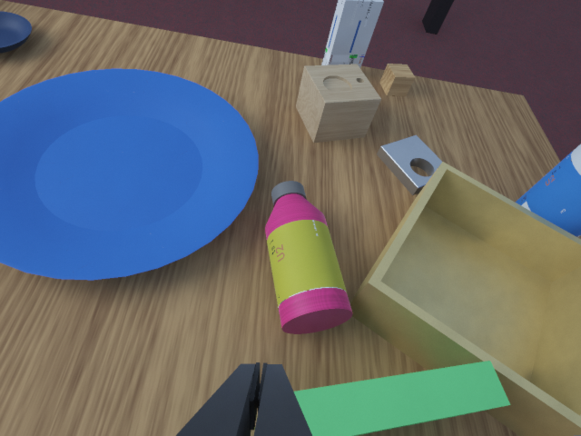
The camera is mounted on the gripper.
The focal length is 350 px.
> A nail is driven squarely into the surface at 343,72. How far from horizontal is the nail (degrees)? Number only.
89
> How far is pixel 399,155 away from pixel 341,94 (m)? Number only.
0.09
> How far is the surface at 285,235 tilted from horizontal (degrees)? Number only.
38
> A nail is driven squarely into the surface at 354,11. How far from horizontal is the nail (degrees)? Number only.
0
